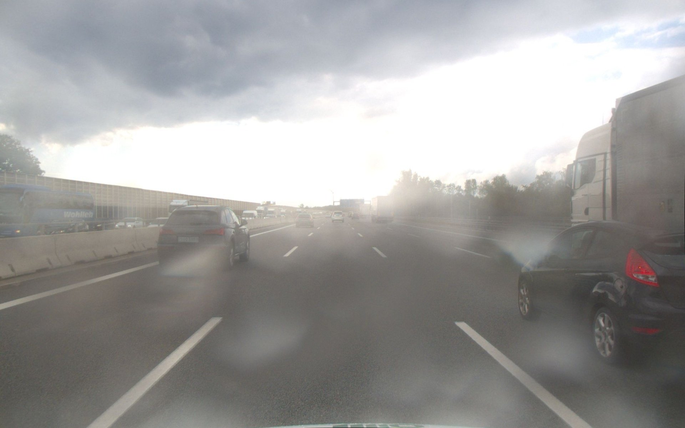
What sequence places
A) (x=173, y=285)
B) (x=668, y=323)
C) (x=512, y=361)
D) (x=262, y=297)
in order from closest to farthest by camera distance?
(x=668, y=323)
(x=512, y=361)
(x=262, y=297)
(x=173, y=285)

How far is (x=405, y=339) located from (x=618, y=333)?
2.41m

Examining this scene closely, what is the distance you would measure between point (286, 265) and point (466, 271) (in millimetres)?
5159

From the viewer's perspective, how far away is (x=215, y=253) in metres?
13.0

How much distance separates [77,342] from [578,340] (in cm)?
595

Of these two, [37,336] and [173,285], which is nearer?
[37,336]

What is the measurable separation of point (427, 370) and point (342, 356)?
1.05 meters

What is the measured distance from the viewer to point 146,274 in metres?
13.2

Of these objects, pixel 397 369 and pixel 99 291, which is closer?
pixel 397 369

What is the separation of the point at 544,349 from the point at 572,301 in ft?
2.47

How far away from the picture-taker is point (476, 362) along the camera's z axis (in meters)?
6.00

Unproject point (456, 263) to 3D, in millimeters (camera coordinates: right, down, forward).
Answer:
(3317, 1530, 17637)

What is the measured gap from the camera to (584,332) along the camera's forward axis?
22.7ft

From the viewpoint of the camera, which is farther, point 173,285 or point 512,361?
point 173,285

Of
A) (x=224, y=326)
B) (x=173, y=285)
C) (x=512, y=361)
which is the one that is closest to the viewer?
(x=512, y=361)

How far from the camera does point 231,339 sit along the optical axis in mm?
6979

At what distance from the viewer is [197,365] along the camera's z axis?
19.2ft

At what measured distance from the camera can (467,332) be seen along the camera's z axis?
7378mm

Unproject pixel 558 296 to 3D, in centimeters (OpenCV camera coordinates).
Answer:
(267, 104, 731)

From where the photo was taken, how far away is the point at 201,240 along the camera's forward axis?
12745mm

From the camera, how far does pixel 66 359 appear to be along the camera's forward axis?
5919 mm

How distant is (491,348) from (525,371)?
33.5 inches

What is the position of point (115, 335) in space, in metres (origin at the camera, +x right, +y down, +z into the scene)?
(-2.85, 1.46, 7.07)
